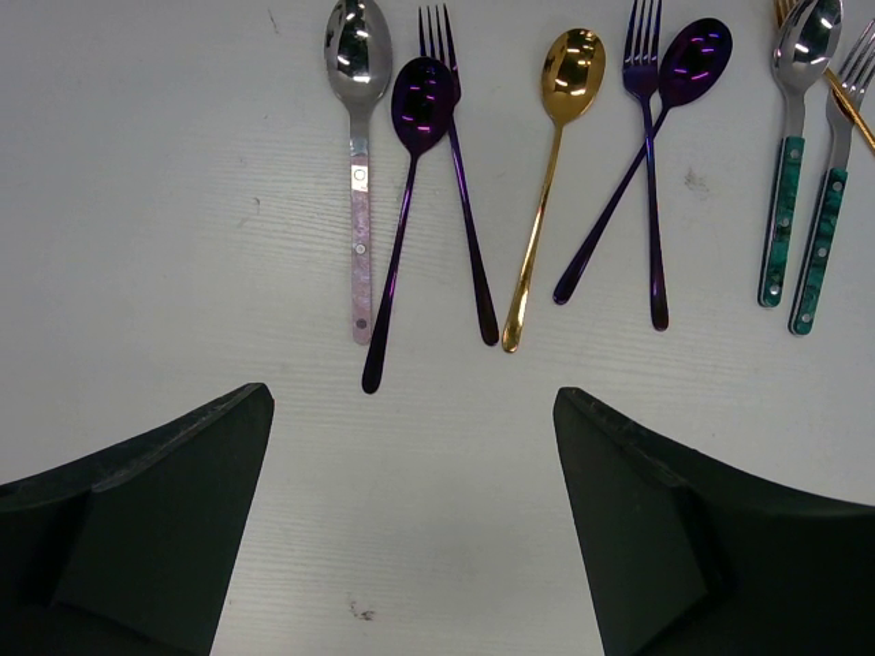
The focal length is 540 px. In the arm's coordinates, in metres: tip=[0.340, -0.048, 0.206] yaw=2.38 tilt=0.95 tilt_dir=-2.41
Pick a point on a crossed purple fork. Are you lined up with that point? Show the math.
Crossed purple fork: pixel (481, 287)
Going straight down, the gripper lands at: (389, 382)
Gap right in the picture ~ 0.057 m
Gap up in the picture ~ 0.060 m
Picture right, in the arm's axes = (cos(yaw), sin(yaw)) = (cos(2.38), sin(2.38)) = (-0.724, 0.690)
Picture up, in the arm's axes = (-sin(yaw), cos(yaw)) = (-0.690, -0.724)
Move = gap right * picture right + gap up * picture up = 0.057 * (-0.724, 0.690) + 0.060 * (-0.690, -0.724) = (-0.083, -0.004) m
New position = tip + move = (0.340, -0.048) + (-0.083, -0.004) = (0.257, -0.052) m
Length of the move = sqrt((-0.083)**2 + (-0.004)**2) = 0.083 m
Lined up (within 0.02 m)? 0.083 >= 0.02, so no
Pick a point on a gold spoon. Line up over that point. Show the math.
Gold spoon: pixel (572, 74)
Going straight down, the gripper lands at: (389, 382)
Gap right in the picture ~ 0.109 m
Gap up in the picture ~ 0.191 m
Picture right, in the arm's axes = (cos(yaw), sin(yaw)) = (cos(2.38), sin(2.38)) = (-0.724, 0.690)
Picture up, in the arm's axes = (-sin(yaw), cos(yaw)) = (-0.690, -0.724)
Move = gap right * picture right + gap up * picture up = 0.109 * (-0.724, 0.690) + 0.191 * (-0.690, -0.724) = (-0.211, -0.063) m
New position = tip + move = (0.340, -0.048) + (-0.211, -0.063) = (0.129, -0.111) m
Length of the move = sqrt((-0.211)**2 + (-0.063)**2) = 0.220 m
Lined up before moving (within 0.02 m)? 0.220 >= 0.02, so no
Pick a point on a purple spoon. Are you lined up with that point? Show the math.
Purple spoon: pixel (700, 51)
Going straight down, the gripper lands at: (389, 382)
Gap right in the picture ~ 0.191 m
Gap up in the picture ~ 0.210 m
Picture right, in the arm's axes = (cos(yaw), sin(yaw)) = (cos(2.38), sin(2.38)) = (-0.724, 0.690)
Picture up, in the arm's axes = (-sin(yaw), cos(yaw)) = (-0.690, -0.724)
Move = gap right * picture right + gap up * picture up = 0.191 * (-0.724, 0.690) + 0.210 * (-0.690, -0.724) = (-0.283, -0.020) m
New position = tip + move = (0.340, -0.048) + (-0.283, -0.020) = (0.057, -0.068) m
Length of the move = sqrt((-0.283)**2 + (-0.020)**2) = 0.284 m
Lined up (within 0.02 m)? 0.284 >= 0.02, so no
